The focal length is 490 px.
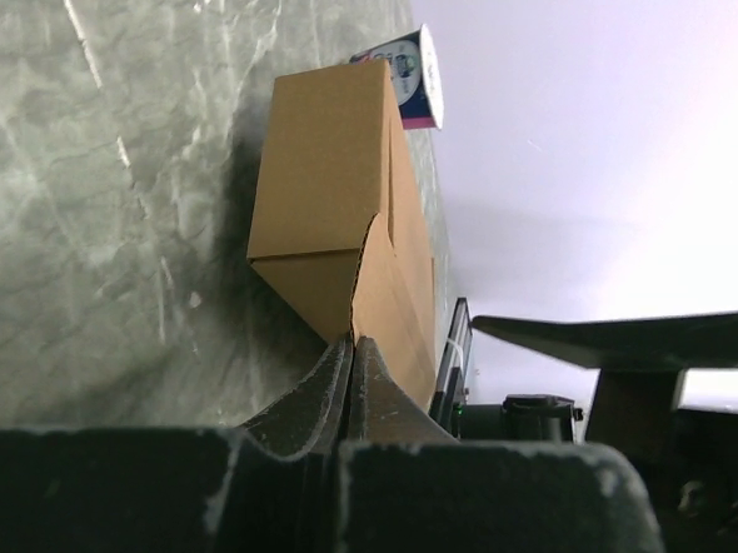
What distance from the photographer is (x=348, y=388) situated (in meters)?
0.103

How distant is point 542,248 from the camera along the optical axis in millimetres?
770

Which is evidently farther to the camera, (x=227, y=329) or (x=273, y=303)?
(x=273, y=303)

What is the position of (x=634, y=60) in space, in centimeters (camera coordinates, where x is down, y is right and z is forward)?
(-28.5, 35.1, 64.2)

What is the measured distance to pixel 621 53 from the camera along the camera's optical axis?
0.643 metres

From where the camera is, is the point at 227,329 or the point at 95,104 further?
the point at 227,329

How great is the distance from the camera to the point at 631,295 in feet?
2.505

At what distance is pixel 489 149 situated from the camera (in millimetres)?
732

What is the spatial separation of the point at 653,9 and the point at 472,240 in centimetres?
38.5

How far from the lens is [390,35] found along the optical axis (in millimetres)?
530

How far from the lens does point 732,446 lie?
18.7cm

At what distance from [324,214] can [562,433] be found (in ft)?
1.464

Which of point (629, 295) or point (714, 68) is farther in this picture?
point (629, 295)

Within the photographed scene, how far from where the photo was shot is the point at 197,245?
7.42 inches

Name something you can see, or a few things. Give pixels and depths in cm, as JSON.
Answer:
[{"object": "paper box", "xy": [334, 173], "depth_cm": 18.6}]

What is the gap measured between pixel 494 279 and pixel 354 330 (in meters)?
0.704

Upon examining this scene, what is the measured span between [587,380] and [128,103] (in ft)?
2.811

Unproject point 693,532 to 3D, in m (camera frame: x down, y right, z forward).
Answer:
(0.095, 0.121, 0.176)
